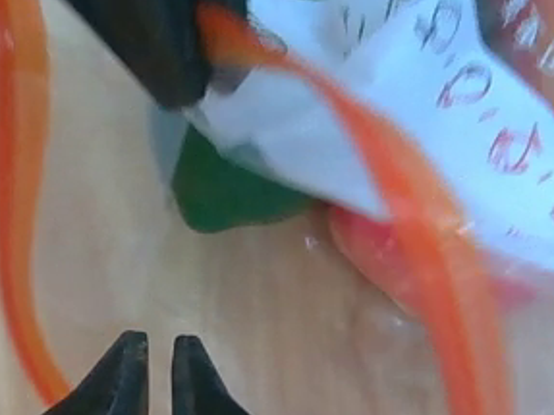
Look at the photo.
camera depth of the spot at pixel (549, 166) (centimeters) ... 16.3
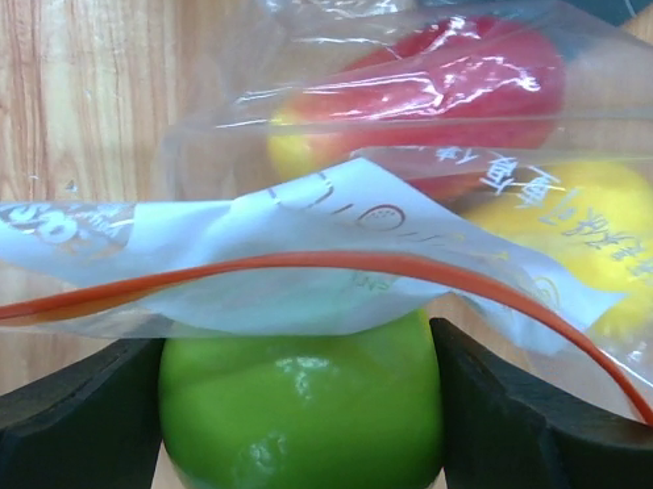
camera depth of the spot at pixel (167, 392) (centimeters) ... 11.2
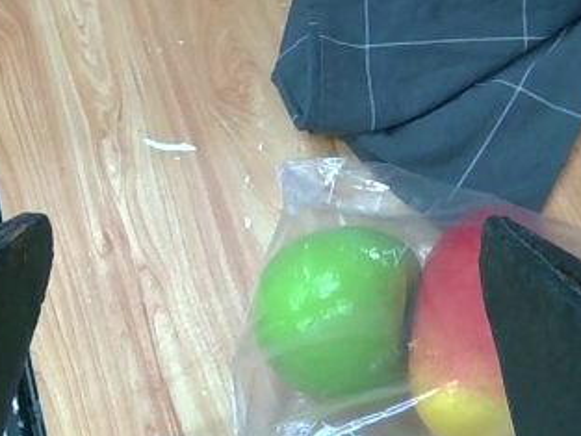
camera depth of the spot at pixel (78, 184) (centimeters) ... 43.4
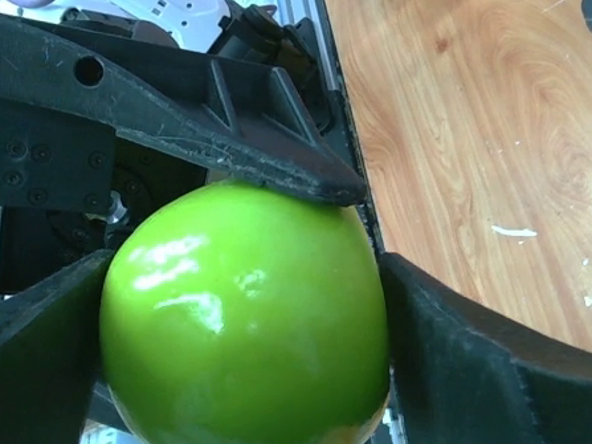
camera depth of the spot at pixel (346, 422) (centimeters) ... 11.3
